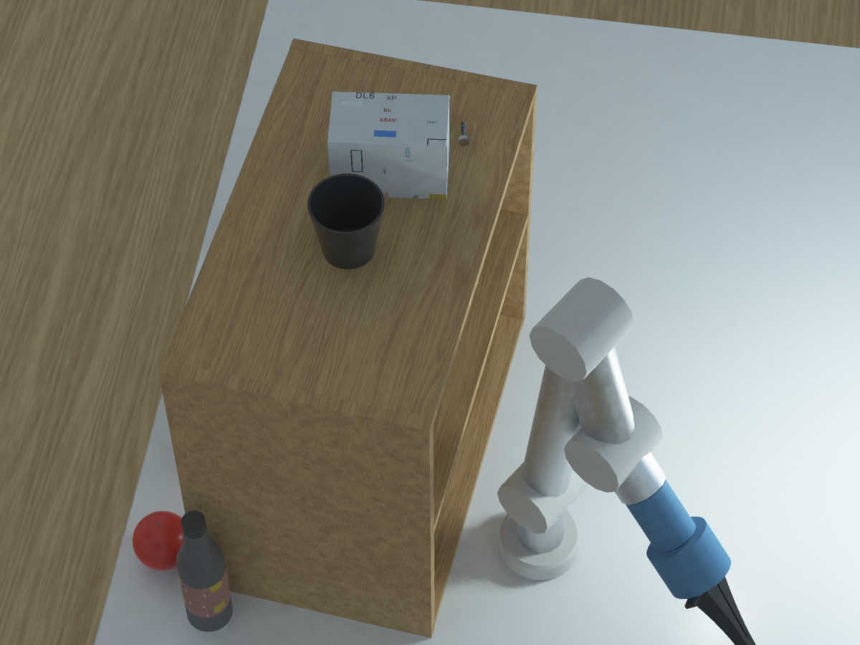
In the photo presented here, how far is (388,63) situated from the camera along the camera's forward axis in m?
2.758

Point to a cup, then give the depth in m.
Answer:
[347, 218], 2.592 m

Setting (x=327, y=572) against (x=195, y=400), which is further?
(x=327, y=572)

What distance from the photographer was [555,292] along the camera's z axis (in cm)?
316.3

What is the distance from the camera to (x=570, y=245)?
3212 mm

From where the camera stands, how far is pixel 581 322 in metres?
2.432

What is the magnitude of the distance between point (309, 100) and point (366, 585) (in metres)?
0.613

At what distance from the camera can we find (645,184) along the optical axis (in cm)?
327.8

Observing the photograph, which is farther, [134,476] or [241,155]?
[134,476]

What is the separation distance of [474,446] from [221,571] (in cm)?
42.5

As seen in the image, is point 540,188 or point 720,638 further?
point 540,188

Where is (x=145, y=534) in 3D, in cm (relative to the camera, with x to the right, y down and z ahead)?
(-37.0, 27.6, 285.4)

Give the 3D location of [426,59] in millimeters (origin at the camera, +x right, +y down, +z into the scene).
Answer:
(-5, -410, 3427)

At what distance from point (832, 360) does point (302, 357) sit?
0.926 metres

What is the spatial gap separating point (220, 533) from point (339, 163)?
0.509 m

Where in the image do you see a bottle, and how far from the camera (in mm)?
(203, 576), 2733 mm

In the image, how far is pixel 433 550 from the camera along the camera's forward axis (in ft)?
8.786

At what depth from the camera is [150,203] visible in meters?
4.331

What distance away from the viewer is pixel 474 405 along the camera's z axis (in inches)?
119.33
